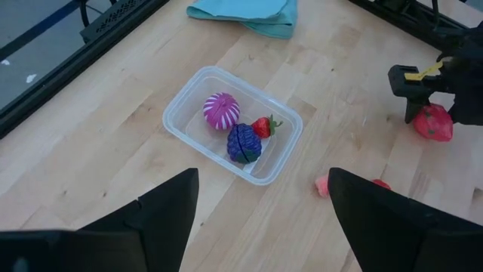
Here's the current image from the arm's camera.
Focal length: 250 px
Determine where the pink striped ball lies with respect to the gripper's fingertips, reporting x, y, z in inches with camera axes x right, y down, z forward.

(-1.7, -2.5, 9.5)

